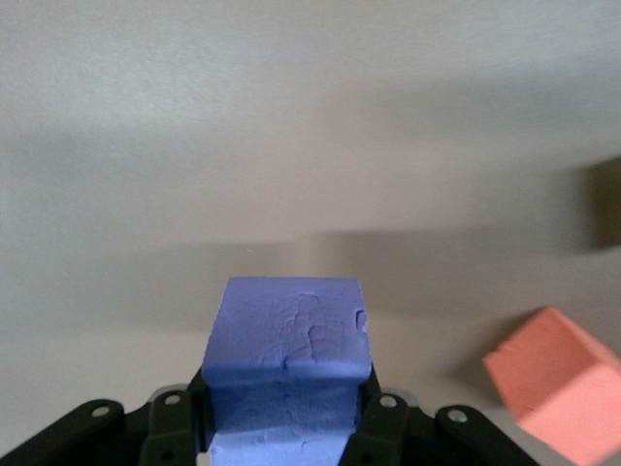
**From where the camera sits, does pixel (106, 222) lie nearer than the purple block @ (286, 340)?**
no

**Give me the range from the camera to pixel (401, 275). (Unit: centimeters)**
about 26.0 centimeters

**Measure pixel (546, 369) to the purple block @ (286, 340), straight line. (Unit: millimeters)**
about 188 millimeters

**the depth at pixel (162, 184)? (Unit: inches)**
about 9.8 inches

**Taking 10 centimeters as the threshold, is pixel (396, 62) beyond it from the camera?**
yes

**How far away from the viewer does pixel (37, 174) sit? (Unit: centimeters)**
about 25.1 centimeters

